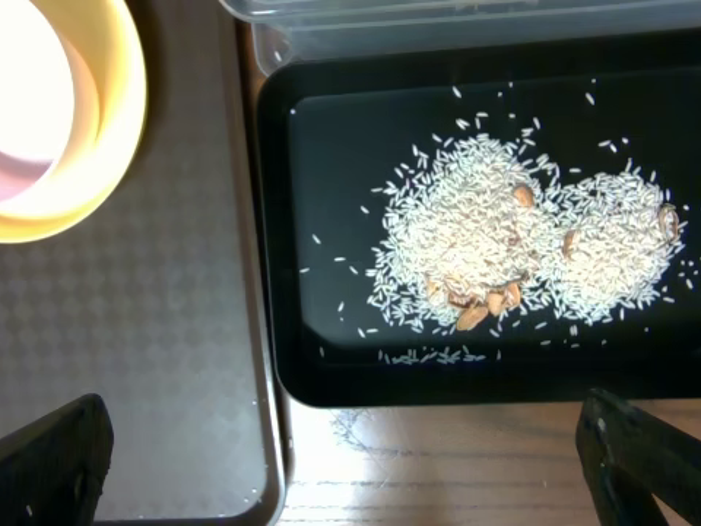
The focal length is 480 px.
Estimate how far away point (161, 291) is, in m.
0.304
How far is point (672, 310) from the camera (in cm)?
28.2
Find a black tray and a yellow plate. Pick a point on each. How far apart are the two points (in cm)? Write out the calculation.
Black tray: at (700, 88), depth ≈ 26.4 cm
Yellow plate: at (94, 22), depth ≈ 27.6 cm
Gap in the image plane ≈ 35.0 cm
Depth gap = 27.6 - 26.4 = 1.2 cm
Straight-line distance = sqrt(gap in the image plane^2 + depth gap^2) = sqrt(35.0^2 + 1.2^2) = 35.0 cm
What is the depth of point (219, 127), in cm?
28.7
